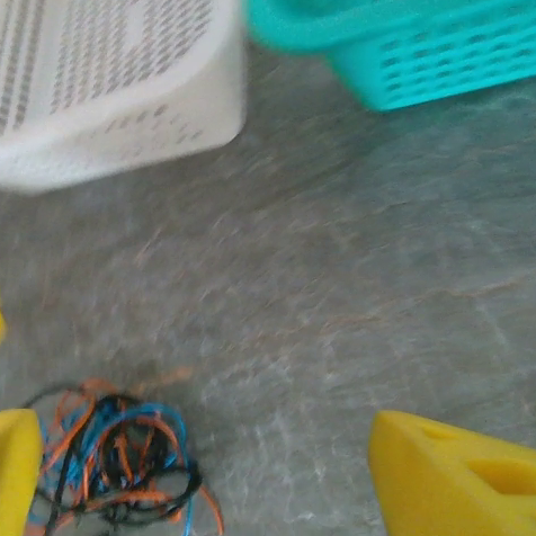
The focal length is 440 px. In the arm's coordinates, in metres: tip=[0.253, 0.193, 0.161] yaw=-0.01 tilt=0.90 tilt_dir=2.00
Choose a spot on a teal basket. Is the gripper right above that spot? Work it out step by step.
Teal basket: pixel (403, 52)
Spot straight below the gripper: (346, 421)
Error right in the image ≈ 0.053 m
Error up in the image ≈ 0.144 m
Image right, in the arm's axes = (cos(yaw), sin(yaw)) = (cos(-0.01), sin(-0.01)) = (1.000, -0.010)
Image up, in the arm's axes = (-sin(yaw), cos(yaw)) = (0.010, 1.000)
Move = error right * image right + error up * image up = 0.053 * (1.000, -0.010) + 0.144 * (0.010, 1.000) = (0.054, 0.143) m
New position = tip + move = (0.253, 0.193) + (0.054, 0.143) = (0.307, 0.336) m
Length of the move = sqrt(0.054^2 + 0.143^2) = 0.153 m
Lined up (within 0.02 m)? 0.153 >= 0.02, so no
